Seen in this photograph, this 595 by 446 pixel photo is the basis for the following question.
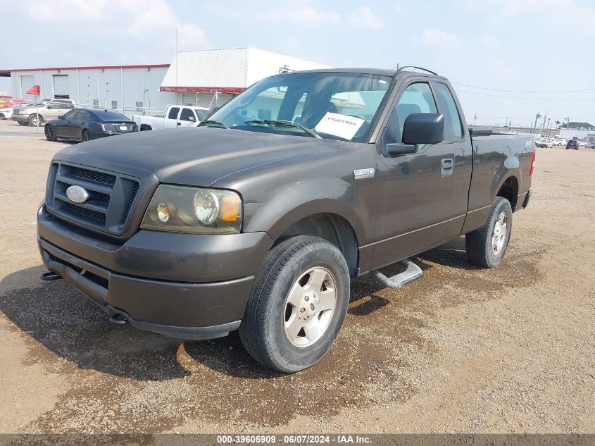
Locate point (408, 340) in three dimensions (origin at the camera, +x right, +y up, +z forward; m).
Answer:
(0.83, -0.88, 3.52)

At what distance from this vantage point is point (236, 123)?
3.87 meters

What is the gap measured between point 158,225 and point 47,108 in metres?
32.4

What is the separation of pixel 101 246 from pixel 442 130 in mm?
2413

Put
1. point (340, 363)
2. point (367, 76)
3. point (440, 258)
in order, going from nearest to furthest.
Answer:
point (340, 363) < point (367, 76) < point (440, 258)

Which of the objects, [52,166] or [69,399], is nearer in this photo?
[69,399]

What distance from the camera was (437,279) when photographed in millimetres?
5000

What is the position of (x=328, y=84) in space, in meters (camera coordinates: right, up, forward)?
(0.25, 1.12, 3.83)

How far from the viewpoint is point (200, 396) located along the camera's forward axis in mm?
2684

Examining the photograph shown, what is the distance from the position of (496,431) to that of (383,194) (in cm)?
163

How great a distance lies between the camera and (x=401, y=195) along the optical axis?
11.6 feet

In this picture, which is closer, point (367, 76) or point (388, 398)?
point (388, 398)

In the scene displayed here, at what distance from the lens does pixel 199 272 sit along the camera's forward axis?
236 cm

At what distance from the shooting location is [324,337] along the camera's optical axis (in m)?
3.07

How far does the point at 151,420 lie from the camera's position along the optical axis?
2.45m

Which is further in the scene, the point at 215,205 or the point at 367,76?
the point at 367,76

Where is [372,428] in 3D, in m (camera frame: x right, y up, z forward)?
(0.40, -1.09, 2.49)

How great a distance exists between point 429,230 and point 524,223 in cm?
493

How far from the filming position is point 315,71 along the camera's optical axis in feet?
13.7

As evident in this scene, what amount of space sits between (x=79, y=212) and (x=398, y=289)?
3.01 meters

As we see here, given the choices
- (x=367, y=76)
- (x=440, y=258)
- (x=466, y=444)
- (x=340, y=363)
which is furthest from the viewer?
(x=440, y=258)

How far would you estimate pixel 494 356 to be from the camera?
11.0ft

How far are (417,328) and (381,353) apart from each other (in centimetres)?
58
